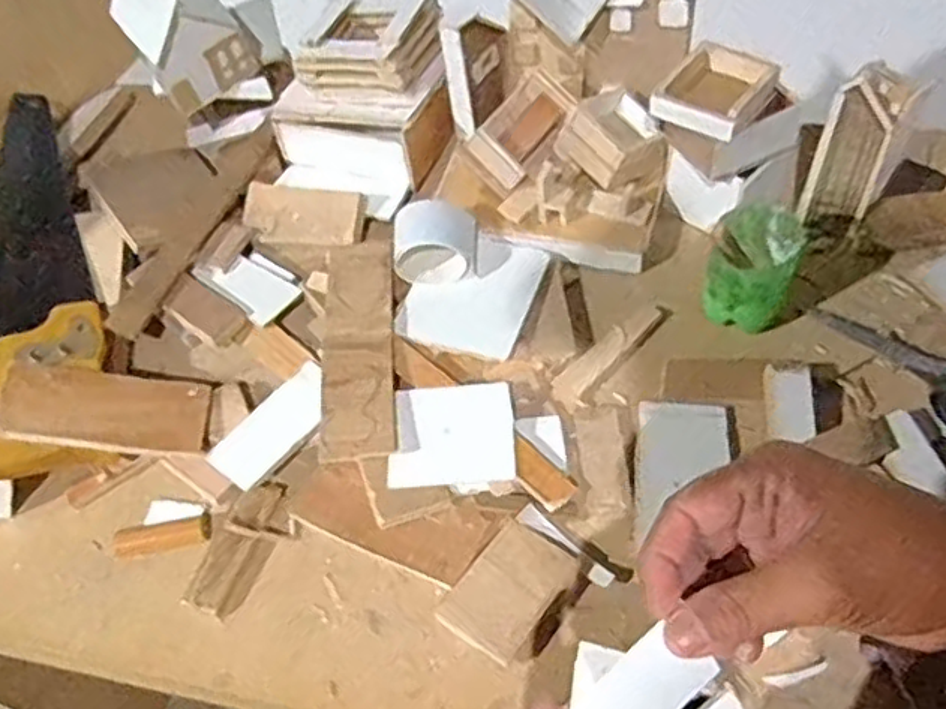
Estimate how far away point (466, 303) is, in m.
0.62
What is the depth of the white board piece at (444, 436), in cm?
56.2
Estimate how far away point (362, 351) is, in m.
0.60
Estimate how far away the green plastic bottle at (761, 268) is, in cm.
58.2
